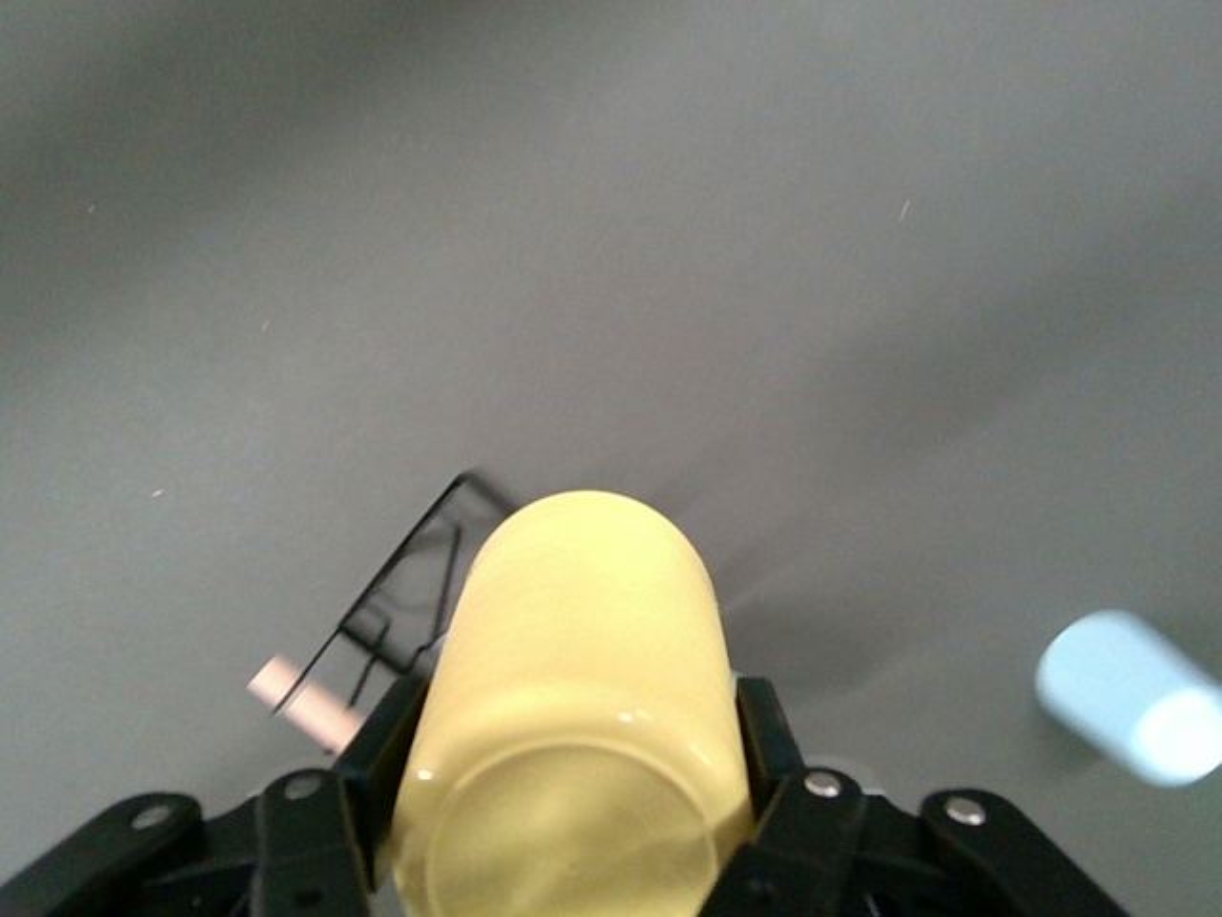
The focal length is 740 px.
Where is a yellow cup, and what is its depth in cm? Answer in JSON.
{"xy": [575, 788], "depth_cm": 11.7}
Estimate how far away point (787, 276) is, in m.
0.43
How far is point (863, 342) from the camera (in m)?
0.44
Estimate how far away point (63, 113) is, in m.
0.41
